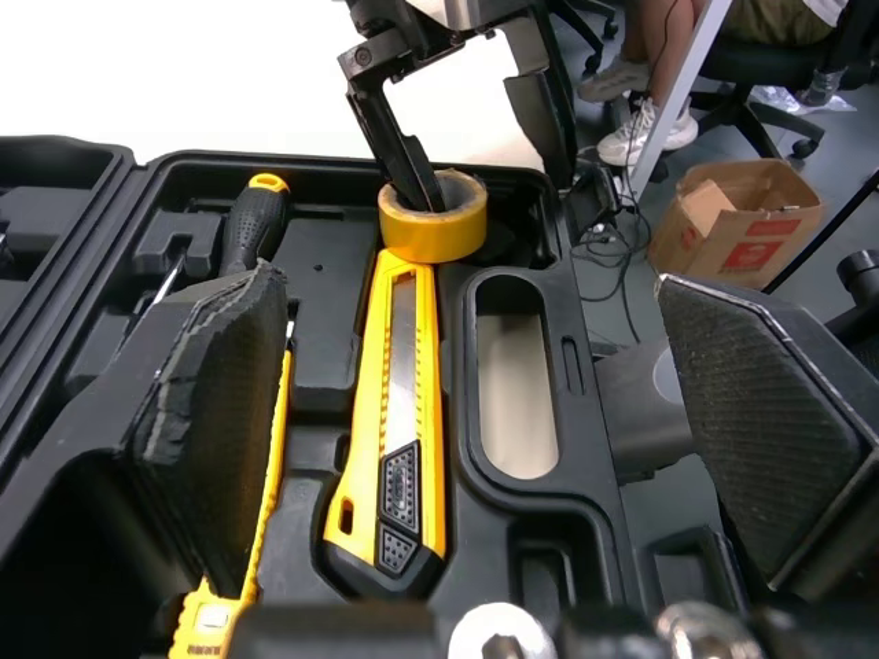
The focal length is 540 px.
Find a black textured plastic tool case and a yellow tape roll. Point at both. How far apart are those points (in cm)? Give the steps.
Black textured plastic tool case: pixel (96, 225), depth: about 21.9 cm
Yellow tape roll: pixel (416, 236), depth: about 21.7 cm
Difference across the image: about 13.2 cm
Depth difference = 21.9 - 21.7 = 0.2 cm
Total distance = sqrt(difference across the image^2 + depth difference^2) = sqrt(13.2^2 + 0.2^2) = 13.2 cm
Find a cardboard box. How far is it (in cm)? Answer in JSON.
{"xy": [739, 218], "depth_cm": 99.0}
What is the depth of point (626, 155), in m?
1.29
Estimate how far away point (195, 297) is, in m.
0.07
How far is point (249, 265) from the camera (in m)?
0.22
